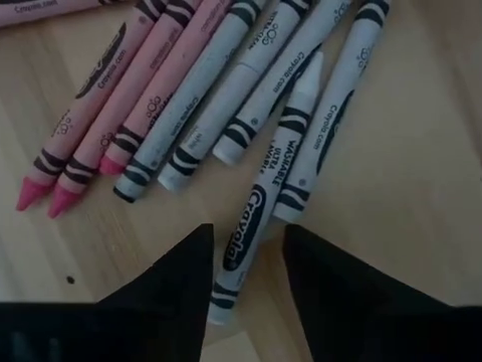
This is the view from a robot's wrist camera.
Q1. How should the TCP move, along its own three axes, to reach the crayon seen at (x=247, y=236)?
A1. Left by 0.3 cm, up by 0.9 cm, back by 1.4 cm.

